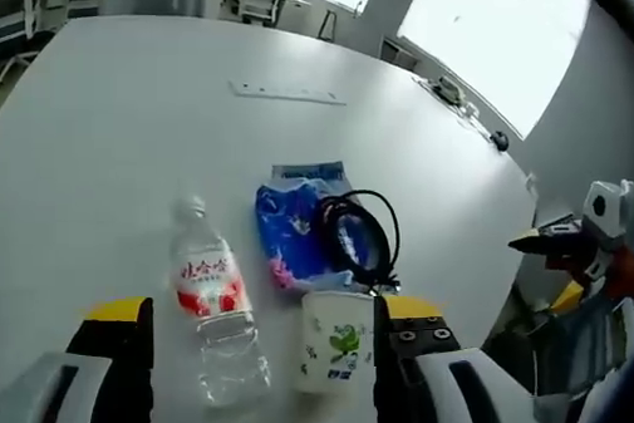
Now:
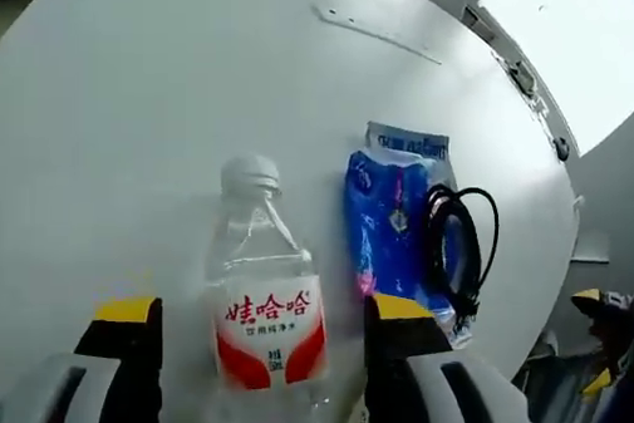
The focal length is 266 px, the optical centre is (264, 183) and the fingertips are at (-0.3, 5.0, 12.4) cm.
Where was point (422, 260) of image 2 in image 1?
[326, 249]
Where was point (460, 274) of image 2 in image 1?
[372, 258]
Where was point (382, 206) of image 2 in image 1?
[289, 219]
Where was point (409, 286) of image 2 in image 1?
[319, 270]
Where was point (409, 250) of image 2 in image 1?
[314, 244]
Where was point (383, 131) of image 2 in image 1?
[285, 169]
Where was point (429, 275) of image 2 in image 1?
[337, 259]
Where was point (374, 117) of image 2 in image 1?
[278, 160]
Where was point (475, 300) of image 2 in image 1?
[391, 274]
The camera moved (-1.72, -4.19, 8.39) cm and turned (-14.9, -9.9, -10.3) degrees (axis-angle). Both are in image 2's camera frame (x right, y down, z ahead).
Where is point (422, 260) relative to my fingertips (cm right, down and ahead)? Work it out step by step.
Match in image 1: (326, 249)
Lens distortion: too large to triangulate
Estimated depth ≈ 15.9 cm
Right of the camera ≈ 11.3 cm
Down from the camera ≈ 5.4 cm
Offset = (right, down, depth) - fingertips = (11.3, 5.4, 15.9) - (-0.3, 5.0, 12.4) = (11.6, 0.4, 3.5) cm
Would the fingertips close on that exact spot? no
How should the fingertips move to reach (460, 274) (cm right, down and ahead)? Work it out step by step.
Match in image 1: (372, 258)
Lens distortion: too large to triangulate
Estimated depth ≈ 18.0 cm
Right of the camera ≈ 17.6 cm
Down from the camera ≈ 8.1 cm
Offset = (right, down, depth) - fingertips = (17.6, 8.1, 18.0) - (-0.3, 5.0, 12.4) = (17.9, 3.1, 5.6) cm
Would the fingertips close on that exact spot? no
